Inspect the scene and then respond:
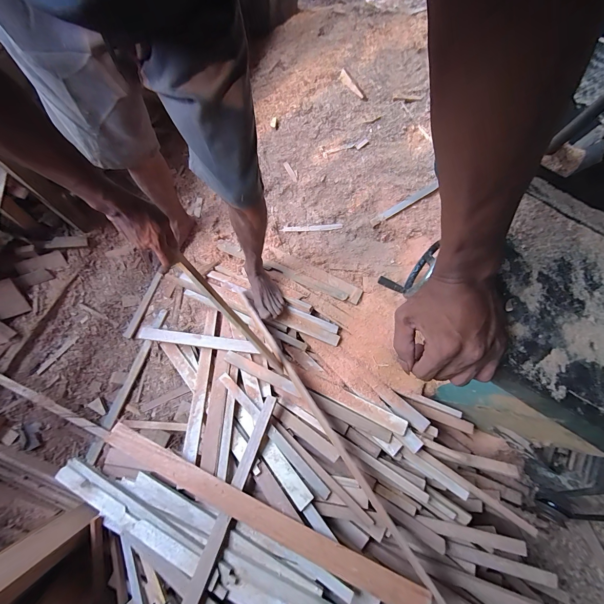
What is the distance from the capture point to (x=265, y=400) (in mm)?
791

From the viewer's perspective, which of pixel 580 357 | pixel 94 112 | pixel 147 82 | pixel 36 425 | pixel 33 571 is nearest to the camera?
pixel 580 357

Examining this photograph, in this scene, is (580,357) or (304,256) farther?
(304,256)

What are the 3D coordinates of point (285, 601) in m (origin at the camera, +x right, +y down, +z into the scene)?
(-0.035, 0.631, 0.607)

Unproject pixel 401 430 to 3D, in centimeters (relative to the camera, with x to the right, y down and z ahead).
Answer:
(24.8, 32.1, 71.9)

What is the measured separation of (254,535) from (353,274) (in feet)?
2.534

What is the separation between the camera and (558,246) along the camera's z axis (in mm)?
330

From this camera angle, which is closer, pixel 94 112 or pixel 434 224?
pixel 94 112

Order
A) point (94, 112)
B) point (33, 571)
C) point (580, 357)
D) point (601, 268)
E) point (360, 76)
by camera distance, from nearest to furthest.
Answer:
point (580, 357), point (601, 268), point (94, 112), point (33, 571), point (360, 76)

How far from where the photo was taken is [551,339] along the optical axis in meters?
0.296

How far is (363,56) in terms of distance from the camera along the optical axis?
4.534 ft

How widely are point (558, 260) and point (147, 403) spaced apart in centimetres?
106.2

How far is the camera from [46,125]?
0.345 metres

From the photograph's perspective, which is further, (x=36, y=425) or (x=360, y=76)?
(x=360, y=76)

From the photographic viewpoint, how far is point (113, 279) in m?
1.027

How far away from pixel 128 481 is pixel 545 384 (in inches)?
36.10

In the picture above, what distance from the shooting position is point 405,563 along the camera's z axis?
0.647 m

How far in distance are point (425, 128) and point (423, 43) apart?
69.5 centimetres

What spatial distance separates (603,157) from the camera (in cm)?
31.8

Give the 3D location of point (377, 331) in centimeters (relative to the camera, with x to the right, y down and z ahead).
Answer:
(22.5, 8.8, 85.6)

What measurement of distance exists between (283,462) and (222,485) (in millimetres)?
151

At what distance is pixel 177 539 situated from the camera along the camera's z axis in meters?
0.675

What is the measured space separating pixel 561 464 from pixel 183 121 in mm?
1167
